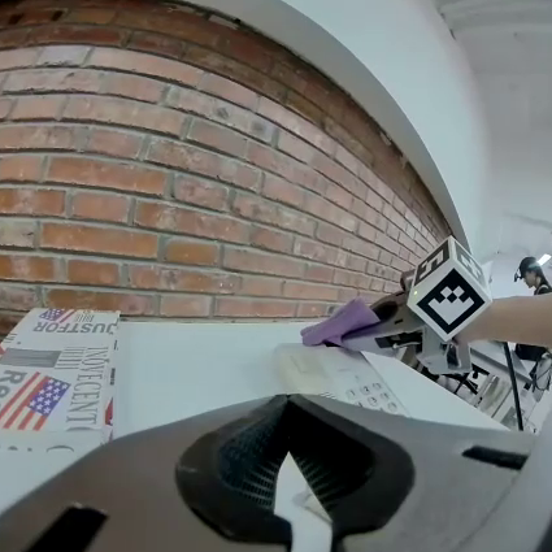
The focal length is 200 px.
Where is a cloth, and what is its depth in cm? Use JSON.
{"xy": [355, 316], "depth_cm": 26.3}
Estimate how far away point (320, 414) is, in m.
0.084
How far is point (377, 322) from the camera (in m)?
0.255
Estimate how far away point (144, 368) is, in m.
0.244
